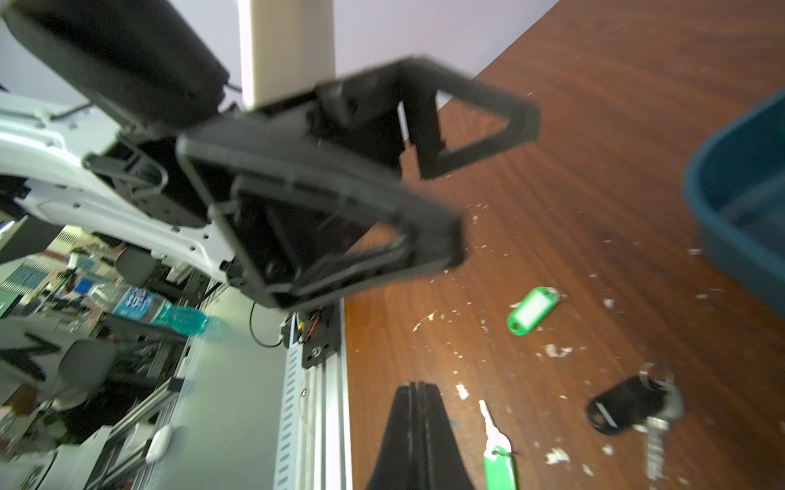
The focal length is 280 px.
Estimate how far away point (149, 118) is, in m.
0.139
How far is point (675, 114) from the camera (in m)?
0.262
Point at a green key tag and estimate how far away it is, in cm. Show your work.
Pixel: (543, 298)
Endpoints: (511, 331), (553, 288)
Size in the image = √((553 - 511)² + (331 - 288)²) = 60 px
Physical size ≈ 5.3 cm
Depth = focal length × physical size / size in the image = 280 × 5.3 / 60 = 24.7 cm
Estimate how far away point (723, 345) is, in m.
0.171
